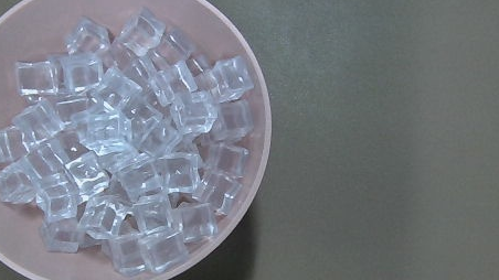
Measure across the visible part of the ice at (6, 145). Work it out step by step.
True span ≈ 2.2 cm
Opposite edges: (2, 129), (10, 161)
Span in the image = √((10 - 2)² + (161 - 129)²) = 33 px
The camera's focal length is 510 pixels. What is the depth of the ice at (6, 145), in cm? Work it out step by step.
Depth = focal length × true span / span in the image = 510 × 2.2 / 33 = 34.0 cm
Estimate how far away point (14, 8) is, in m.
0.323
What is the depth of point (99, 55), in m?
0.358
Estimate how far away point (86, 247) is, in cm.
35.9
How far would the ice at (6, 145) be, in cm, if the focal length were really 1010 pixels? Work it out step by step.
Depth = focal length × true span / span in the image = 1010 × 2.2 / 33 = 67.3 cm
